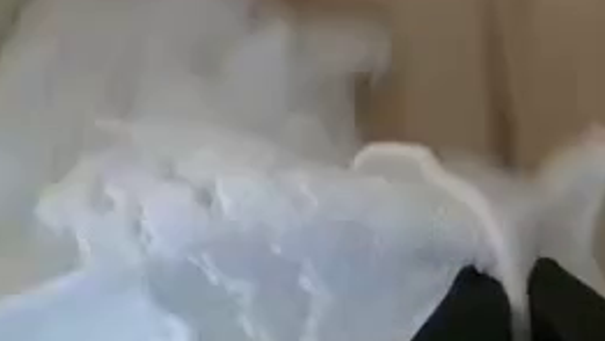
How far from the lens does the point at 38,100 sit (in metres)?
0.270

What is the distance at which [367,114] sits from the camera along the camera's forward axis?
12.30 inches

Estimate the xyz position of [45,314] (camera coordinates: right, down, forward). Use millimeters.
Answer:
(-64, 37, 205)

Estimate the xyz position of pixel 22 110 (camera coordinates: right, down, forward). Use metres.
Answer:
(-0.090, -0.020, 0.266)

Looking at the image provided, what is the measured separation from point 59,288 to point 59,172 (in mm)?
51

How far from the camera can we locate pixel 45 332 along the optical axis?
8.01 inches

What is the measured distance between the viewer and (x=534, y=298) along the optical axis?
87 millimetres

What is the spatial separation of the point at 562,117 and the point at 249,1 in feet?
0.469

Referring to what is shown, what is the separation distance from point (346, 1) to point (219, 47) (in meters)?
0.086

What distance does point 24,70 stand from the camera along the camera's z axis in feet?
0.923

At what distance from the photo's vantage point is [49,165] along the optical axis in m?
0.248

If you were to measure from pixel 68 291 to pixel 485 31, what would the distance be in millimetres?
228

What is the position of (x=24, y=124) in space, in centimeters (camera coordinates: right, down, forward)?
(-8.8, -1.5, 26.1)

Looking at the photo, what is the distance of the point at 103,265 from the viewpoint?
205 millimetres

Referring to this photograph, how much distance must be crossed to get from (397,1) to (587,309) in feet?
0.970

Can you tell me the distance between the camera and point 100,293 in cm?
20.2

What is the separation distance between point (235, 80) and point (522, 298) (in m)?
0.213

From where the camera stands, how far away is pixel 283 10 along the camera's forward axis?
352 millimetres
